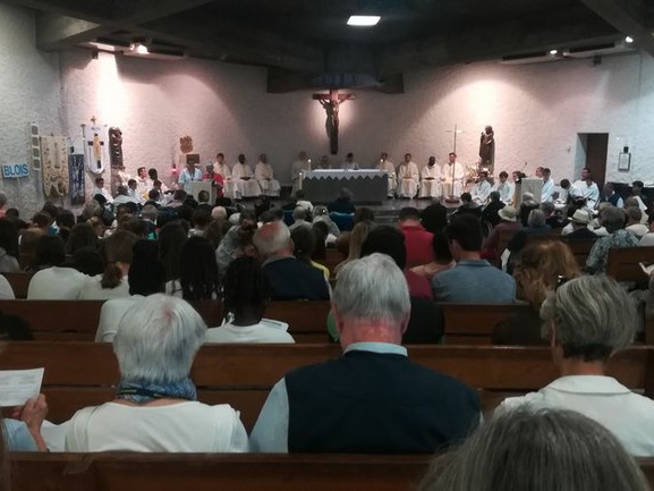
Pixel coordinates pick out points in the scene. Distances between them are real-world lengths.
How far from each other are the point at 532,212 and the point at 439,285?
4193 mm

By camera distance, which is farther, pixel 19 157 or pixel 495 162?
pixel 495 162

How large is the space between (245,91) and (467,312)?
14742 millimetres

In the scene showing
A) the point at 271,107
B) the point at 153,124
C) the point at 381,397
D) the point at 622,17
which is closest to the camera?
the point at 381,397

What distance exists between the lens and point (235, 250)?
543cm

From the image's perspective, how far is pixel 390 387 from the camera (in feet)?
5.82

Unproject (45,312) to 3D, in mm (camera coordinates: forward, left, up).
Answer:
(3669, 1506, -358)

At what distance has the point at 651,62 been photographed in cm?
1414

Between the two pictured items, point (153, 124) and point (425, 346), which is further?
point (153, 124)

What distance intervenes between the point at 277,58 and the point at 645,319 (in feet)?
35.8

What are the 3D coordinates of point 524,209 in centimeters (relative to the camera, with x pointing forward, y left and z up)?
(1077, -305, 56)

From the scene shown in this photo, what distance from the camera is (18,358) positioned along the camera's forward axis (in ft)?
9.39

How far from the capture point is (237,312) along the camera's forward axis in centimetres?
294

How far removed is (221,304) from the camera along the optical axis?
11.5ft

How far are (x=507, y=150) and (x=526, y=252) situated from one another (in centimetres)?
1489

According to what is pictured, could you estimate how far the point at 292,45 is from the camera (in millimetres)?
15627

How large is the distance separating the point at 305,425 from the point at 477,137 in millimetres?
16830

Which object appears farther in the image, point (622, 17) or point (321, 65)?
point (321, 65)

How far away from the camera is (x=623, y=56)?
14.8 m

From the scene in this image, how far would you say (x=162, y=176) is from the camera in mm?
15764

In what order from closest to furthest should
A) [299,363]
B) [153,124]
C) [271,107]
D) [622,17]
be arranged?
[299,363] < [622,17] < [153,124] < [271,107]

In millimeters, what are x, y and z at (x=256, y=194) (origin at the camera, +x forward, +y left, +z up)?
(17012, 1736, 1259)

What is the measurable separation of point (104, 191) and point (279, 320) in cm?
1079
